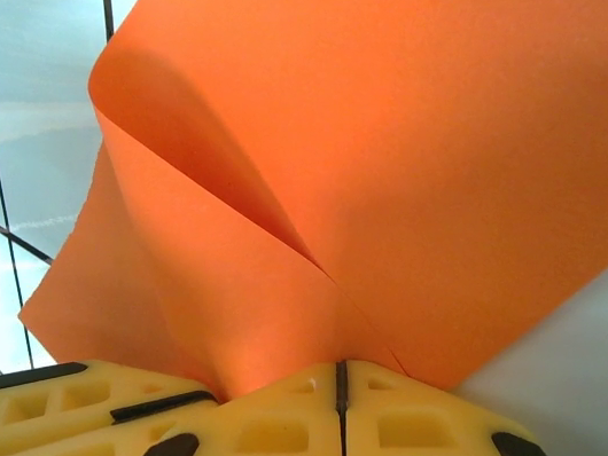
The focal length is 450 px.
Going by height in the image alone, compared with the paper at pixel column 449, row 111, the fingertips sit lower.
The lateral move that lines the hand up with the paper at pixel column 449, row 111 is 0.6 in right.
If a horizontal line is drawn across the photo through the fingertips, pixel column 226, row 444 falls below it.
